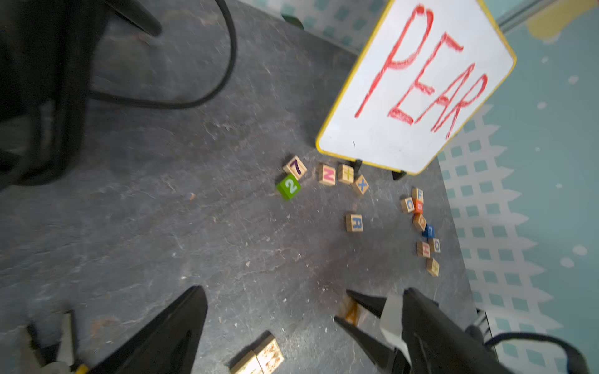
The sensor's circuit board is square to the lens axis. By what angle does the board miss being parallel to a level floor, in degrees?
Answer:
35
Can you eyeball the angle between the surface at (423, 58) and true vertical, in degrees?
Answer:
35
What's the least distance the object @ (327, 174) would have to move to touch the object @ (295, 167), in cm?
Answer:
3
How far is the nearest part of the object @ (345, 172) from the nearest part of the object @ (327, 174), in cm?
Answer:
2
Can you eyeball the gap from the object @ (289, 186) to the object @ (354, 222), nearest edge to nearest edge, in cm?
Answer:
12
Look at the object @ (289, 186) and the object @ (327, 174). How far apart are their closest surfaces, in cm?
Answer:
5
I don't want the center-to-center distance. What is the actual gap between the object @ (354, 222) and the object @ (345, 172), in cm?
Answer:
6
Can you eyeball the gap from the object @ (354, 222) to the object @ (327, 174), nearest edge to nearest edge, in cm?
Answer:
6
